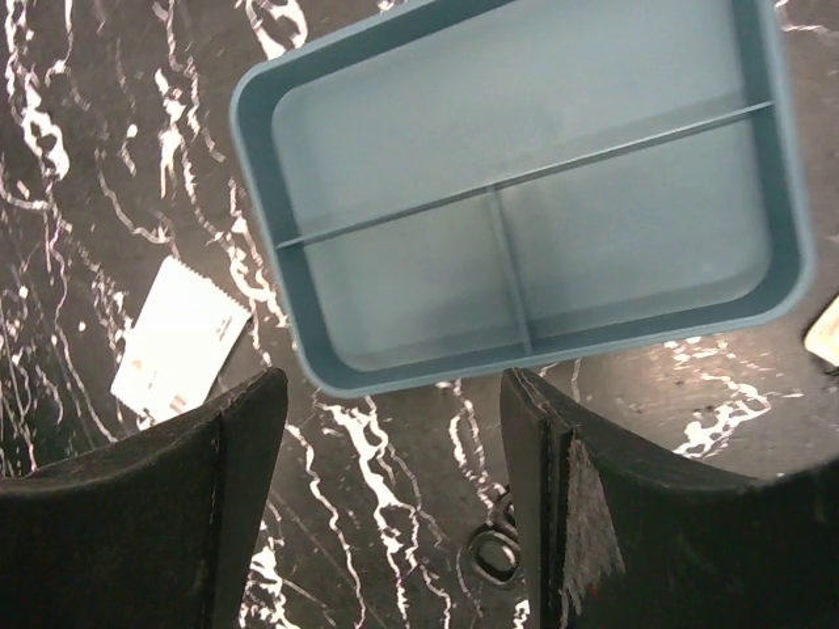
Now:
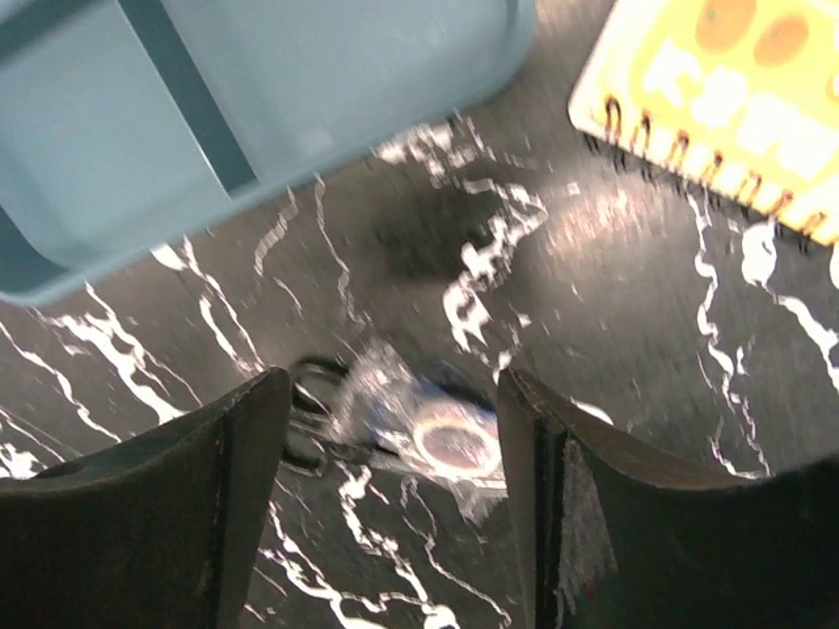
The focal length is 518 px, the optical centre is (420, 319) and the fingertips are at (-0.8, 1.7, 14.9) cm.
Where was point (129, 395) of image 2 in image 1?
[359, 477]
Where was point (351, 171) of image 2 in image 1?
[614, 353]
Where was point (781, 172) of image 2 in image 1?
out of view
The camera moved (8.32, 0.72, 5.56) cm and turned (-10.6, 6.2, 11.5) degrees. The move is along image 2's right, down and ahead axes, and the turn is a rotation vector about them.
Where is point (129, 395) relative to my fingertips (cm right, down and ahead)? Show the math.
Match in image 1: (359, 477)
Lens distortion: small
With the camera's turn undone = (359, 477) rotated by (10.6, -6.2, -11.5) degrees = (328, 393)
Shift in x = 328 - 129 = 199 px
Pixels from centre = 328 - 420 = -92 px
Depth = (focal length × move right - pixels from centre × move ahead) / shift = (518 × 8.32 - (-92) × 5.56) / 199 = (4309.76 - (-511.52)) / 199 = 4821.28 / 199 = 24.2 cm
Right of the camera ≈ -13.8 cm
Down from the camera ≈ 3.6 cm
From the fingertips = (right, down, depth) - fingertips = (-13.8, 3.6, 24.2) - (-0.8, 1.7, 14.9) = (-13.0, 1.9, 9.3) cm
Between the fingers? no
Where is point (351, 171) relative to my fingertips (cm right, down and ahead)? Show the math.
Match in image 1: (614, 353)
Lens distortion: small
With the camera's turn undone = (614, 353) rotated by (10.6, -6.2, -11.5) degrees = (548, 225)
Shift in x = 548 - 351 = 197 px
Pixels from centre = 548 - 420 = 128 px
Depth = (focal length × move right - pixels from centre × move ahead) / shift = (518 × 8.32 - 128 × 5.56) / 197 = (4309.76 - 711.68) / 197 = 3598.08 / 197 = 18.3 cm
Right of the camera = (x - centre x) × depth / focal length = (351 - 420) × 18.3 / 518 = -2.4 cm
Down from the camera = (y - centre y) × depth / focal length = (171 - 319) × 18.3 / 518 = -5.2 cm
From the fingertips = (right, down, depth) - fingertips = (-2.4, -5.2, 18.3) - (-0.8, 1.7, 14.9) = (-1.6, -6.9, 3.4) cm
Between the fingers? no
